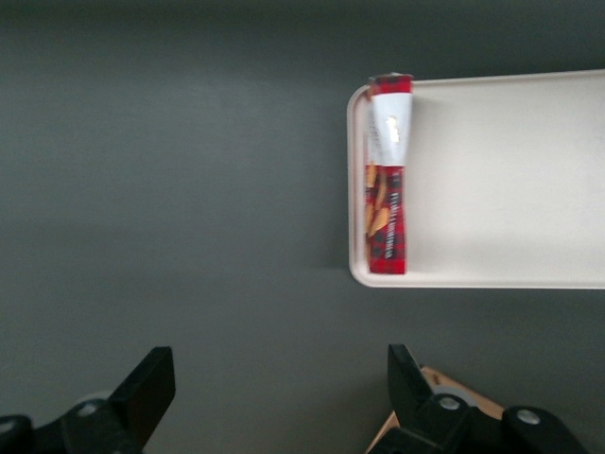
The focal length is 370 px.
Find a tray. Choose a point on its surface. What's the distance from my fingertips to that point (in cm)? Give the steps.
Where the fingertips would meet: at (277, 349), depth ≈ 16.3 cm
Tray: at (505, 165), depth ≈ 45.9 cm
Ahead = object depth - fingertip depth = 45.9 - 16.3 = 29.6 cm
Right of the fingertips ≈ 26.4 cm
Down from the fingertips ≈ -13.5 cm
Total distance = √(ahead² + right² + down²) = √(29.6² + 26.4² + (-13.5)²) = 41.9 cm
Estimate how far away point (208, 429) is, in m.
0.591
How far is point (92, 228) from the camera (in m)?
0.554
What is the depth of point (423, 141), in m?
0.468
